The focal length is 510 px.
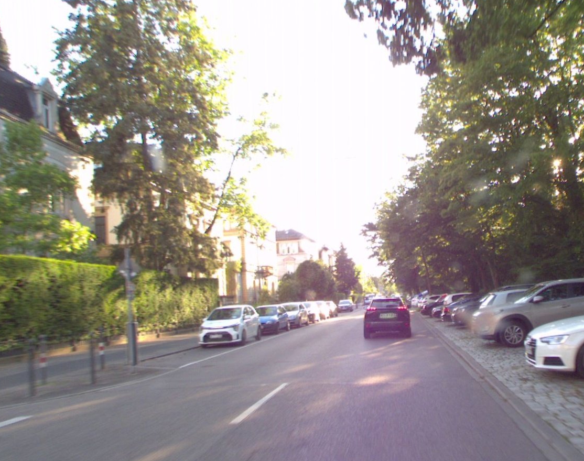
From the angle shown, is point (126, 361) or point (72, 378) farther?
point (126, 361)

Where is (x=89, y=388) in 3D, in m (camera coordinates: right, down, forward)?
(-3.99, 3.19, 10.54)

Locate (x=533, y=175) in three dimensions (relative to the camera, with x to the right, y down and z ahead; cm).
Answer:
(948, -209, 1907)

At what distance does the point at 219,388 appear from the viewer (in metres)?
9.13

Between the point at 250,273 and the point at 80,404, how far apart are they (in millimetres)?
53378

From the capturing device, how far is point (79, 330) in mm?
19472

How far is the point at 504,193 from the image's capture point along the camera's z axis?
19.1m

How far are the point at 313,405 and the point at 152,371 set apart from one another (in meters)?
7.04

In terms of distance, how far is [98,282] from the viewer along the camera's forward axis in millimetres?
20984

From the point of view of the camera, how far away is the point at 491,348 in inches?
497

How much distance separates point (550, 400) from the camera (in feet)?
20.8

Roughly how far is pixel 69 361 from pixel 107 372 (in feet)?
13.8

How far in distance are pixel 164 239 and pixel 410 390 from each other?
2076 cm

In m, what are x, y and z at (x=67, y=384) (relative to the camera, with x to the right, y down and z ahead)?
(-4.77, 3.35, 11.44)

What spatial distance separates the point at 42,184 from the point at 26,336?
7644 mm

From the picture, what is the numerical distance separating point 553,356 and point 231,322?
12721mm

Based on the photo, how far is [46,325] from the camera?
704 inches

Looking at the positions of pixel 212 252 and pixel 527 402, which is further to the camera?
pixel 212 252

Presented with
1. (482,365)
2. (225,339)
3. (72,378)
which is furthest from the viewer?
(225,339)

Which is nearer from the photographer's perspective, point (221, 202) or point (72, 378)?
point (72, 378)

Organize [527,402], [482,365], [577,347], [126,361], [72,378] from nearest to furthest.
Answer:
[527,402] → [577,347] → [482,365] → [72,378] → [126,361]

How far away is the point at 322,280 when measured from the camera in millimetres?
63089

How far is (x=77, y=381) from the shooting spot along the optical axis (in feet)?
39.0
